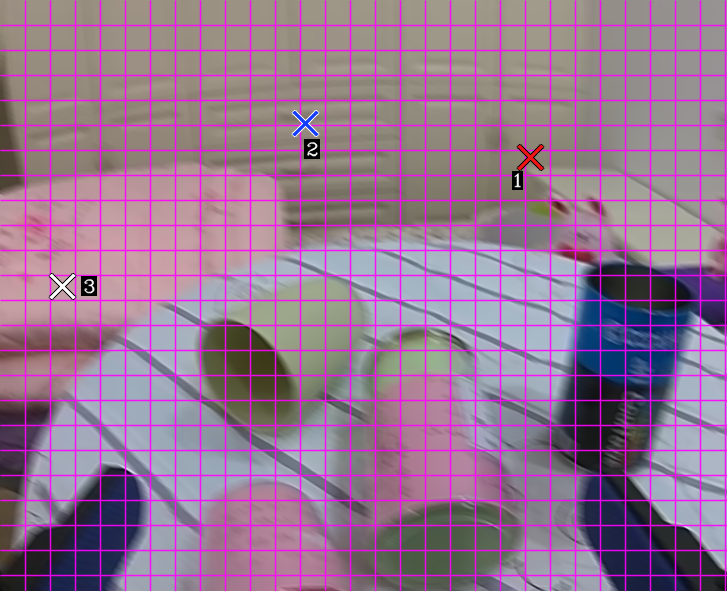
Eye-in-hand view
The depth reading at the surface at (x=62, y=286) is 83 centimetres.
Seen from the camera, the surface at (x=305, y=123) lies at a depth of 195 centimetres.
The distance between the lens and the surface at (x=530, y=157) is 210 centimetres.
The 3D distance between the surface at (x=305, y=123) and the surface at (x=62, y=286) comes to 132 centimetres.
